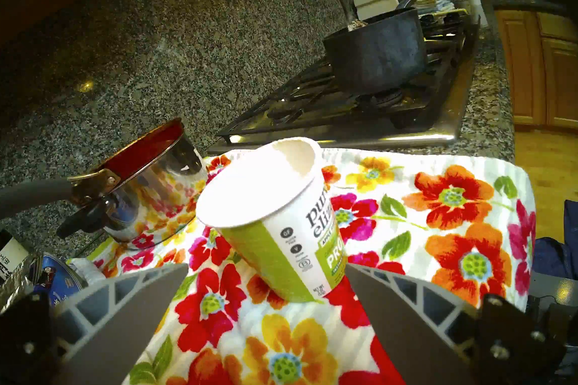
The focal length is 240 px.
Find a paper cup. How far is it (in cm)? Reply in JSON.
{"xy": [269, 235], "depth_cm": 12.7}
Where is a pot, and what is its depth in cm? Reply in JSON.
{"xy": [373, 57], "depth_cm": 30.2}
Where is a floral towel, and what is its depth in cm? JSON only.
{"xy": [240, 366], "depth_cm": 15.1}
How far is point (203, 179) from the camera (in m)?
0.373
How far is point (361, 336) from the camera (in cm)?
13.7
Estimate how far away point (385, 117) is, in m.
0.290
